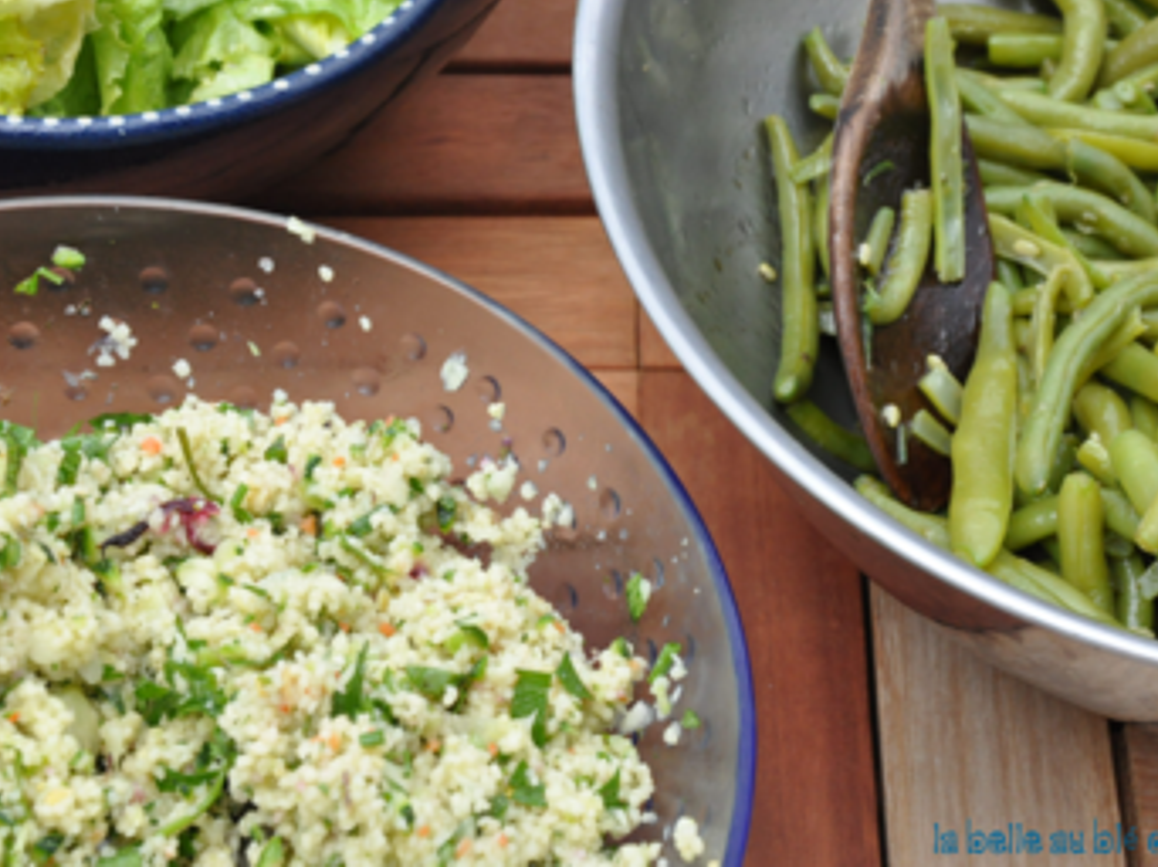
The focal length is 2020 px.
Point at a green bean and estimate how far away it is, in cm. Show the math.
Position in the image: (794, 272)
Edge pixels: (777, 116), (800, 394)
Size in pixels = √((800 − 777)² + (394 − 116)²) = 279 px
Actual size ≈ 8.0 cm
Distance from the camera = focal length × actual size / size in pixels = 2020 × 8.0 / 279 = 57.9 cm
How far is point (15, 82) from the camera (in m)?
0.58
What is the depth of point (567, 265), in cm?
63.5
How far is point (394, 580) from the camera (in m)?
0.52
